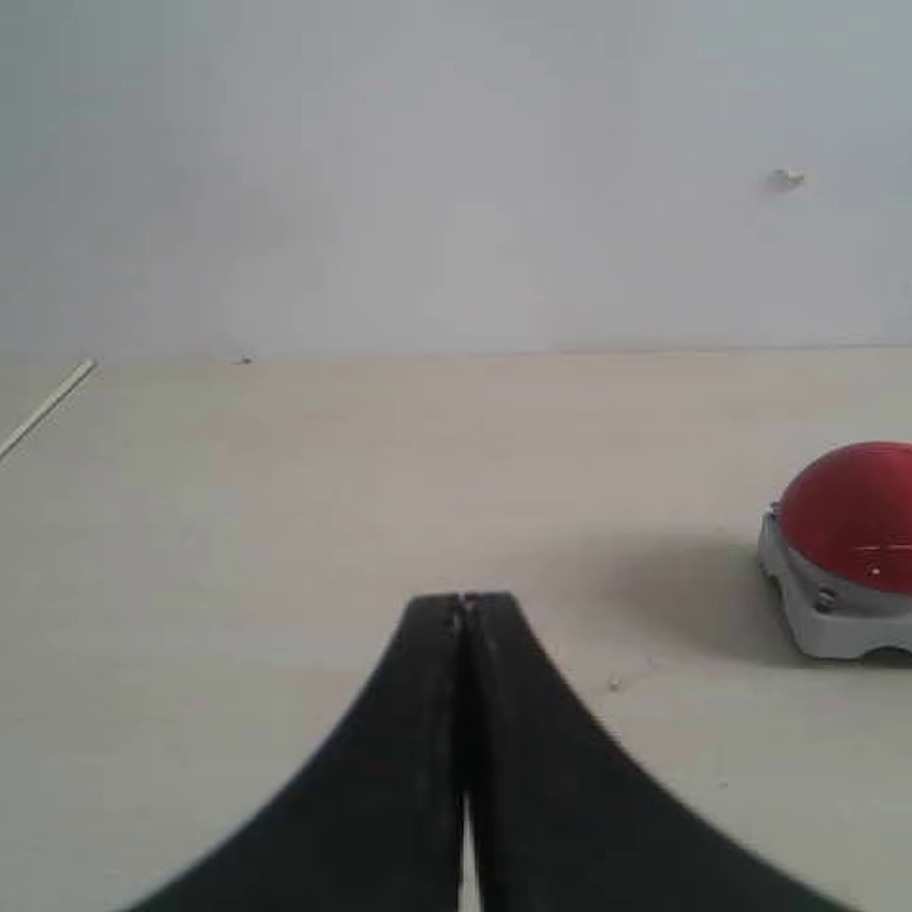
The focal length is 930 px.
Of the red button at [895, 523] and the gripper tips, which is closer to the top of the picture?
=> the red button at [895, 523]
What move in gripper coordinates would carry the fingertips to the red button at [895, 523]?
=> right: 7.1 in, then down: 4.1 in, then forward: 9.6 in
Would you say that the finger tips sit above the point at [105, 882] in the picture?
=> yes
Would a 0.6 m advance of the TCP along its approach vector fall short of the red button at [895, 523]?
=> no
